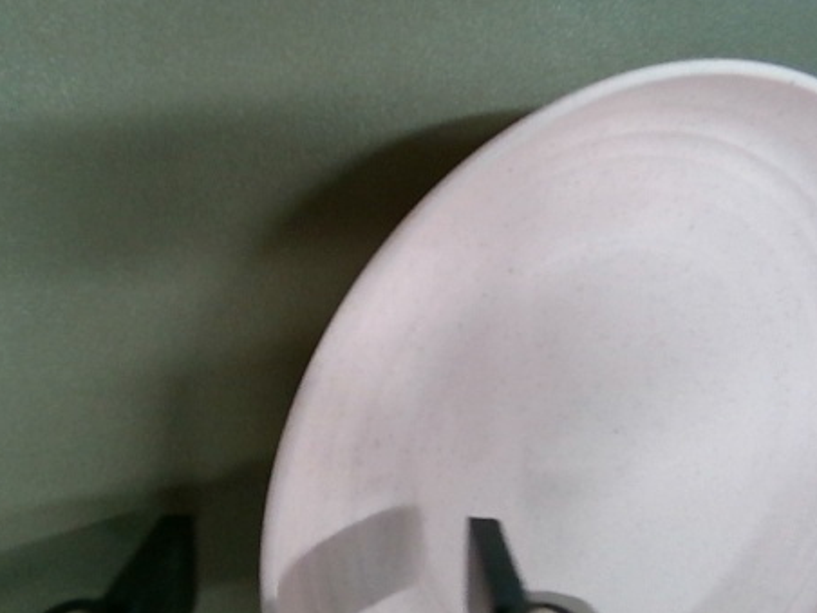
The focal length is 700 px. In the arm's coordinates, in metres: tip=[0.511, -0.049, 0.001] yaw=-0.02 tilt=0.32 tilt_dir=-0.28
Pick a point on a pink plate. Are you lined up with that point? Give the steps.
Pink plate: at (638, 395)
Where the gripper would land: (328, 576)
Offset right in the picture ≈ 0.084 m
Offset up in the picture ≈ 0.036 m
Picture right, in the arm's axes = (cos(yaw), sin(yaw)) = (cos(-0.02), sin(-0.02)) = (1.000, -0.020)
Picture up, in the arm's axes = (-sin(yaw), cos(yaw)) = (0.020, 1.000)
Move = offset right × picture right + offset up × picture up = 0.084 × (1.000, -0.020) + 0.036 × (0.020, 1.000) = (0.085, 0.034) m
New position = tip + move = (0.511, -0.049) + (0.085, 0.034) = (0.596, -0.015) m
Length of the move = √(0.085² + 0.034²) = 0.092 m
Lined up (within 0.02 m)? 0.092 ≥ 0.02, so no
